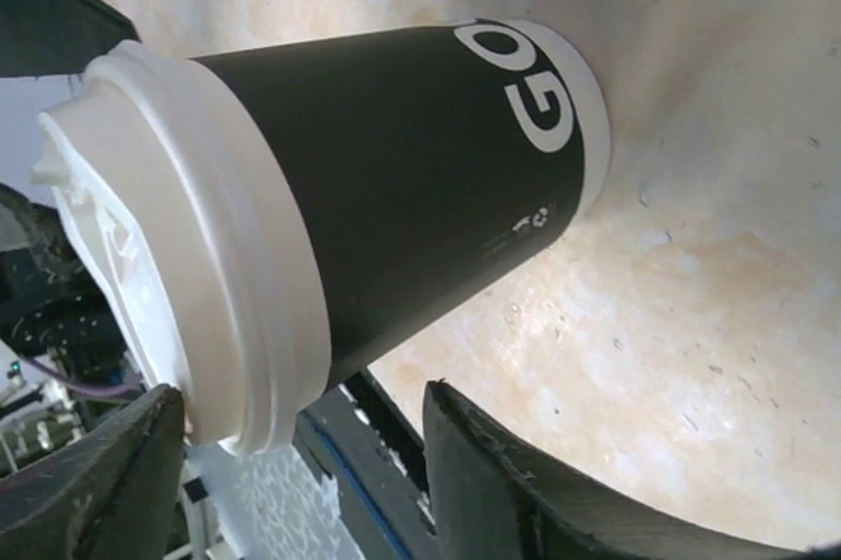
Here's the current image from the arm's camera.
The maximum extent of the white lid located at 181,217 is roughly 7.6 centimeters.
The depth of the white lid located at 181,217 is 11.3 centimeters.
